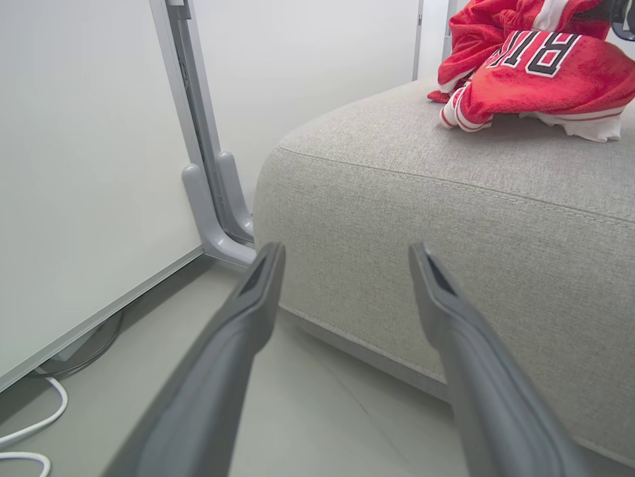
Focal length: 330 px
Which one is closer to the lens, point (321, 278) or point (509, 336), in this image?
point (509, 336)
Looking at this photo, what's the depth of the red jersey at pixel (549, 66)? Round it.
9in
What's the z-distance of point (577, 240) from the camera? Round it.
8in
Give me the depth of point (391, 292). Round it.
13in
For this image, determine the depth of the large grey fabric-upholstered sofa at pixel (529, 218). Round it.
9in
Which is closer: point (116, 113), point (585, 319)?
point (585, 319)
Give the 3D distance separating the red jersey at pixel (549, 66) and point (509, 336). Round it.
9in
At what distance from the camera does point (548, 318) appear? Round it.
9in
